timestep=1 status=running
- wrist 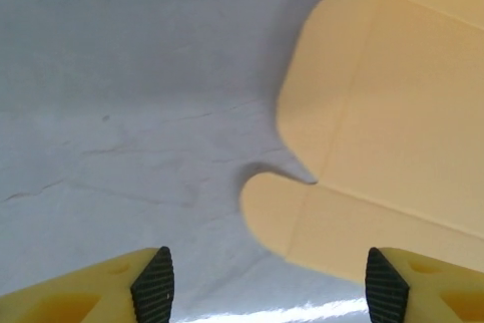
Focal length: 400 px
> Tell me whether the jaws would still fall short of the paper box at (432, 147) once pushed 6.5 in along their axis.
No
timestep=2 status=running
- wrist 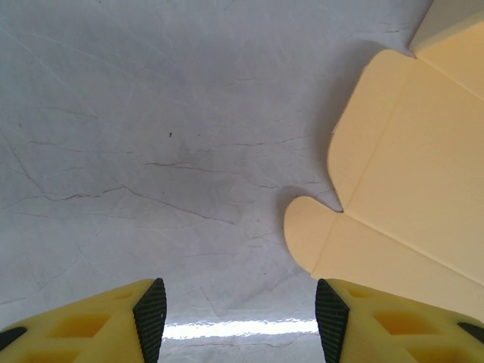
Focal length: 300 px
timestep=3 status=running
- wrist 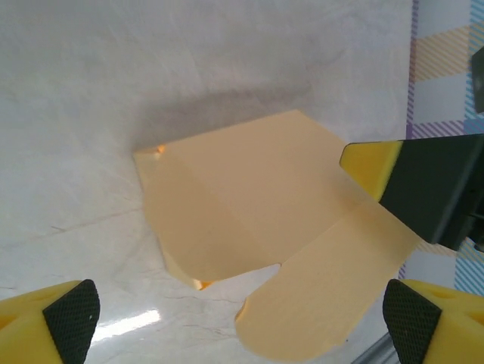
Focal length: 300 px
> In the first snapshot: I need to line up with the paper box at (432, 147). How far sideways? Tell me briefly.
Just about 3.3 in to the right.
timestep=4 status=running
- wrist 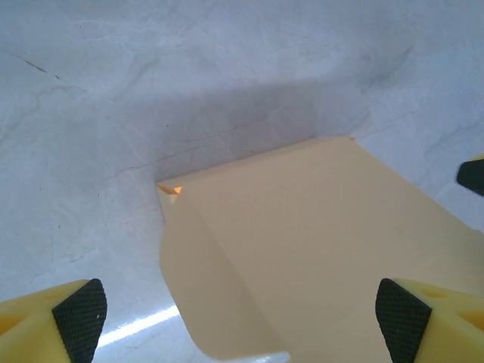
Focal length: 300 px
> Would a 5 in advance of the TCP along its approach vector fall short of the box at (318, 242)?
No
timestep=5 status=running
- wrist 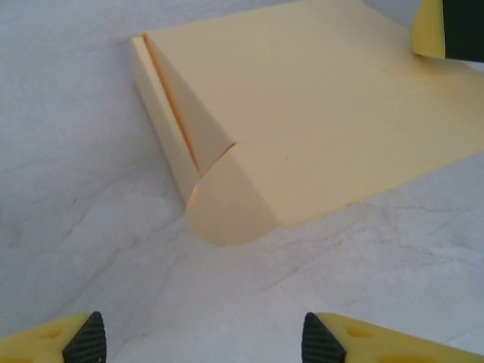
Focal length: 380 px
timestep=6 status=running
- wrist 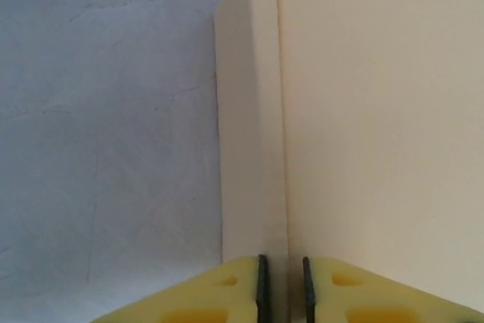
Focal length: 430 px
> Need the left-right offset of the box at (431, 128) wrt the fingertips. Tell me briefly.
My estimate is 1.4 in to the right.
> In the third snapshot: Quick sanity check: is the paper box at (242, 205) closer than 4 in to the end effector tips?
Yes
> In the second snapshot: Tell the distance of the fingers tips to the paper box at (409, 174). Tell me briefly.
Close to 5.4 in.
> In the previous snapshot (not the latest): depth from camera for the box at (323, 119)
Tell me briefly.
It's roughly 6.2 in from the lens.
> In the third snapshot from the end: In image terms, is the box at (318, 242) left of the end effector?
No
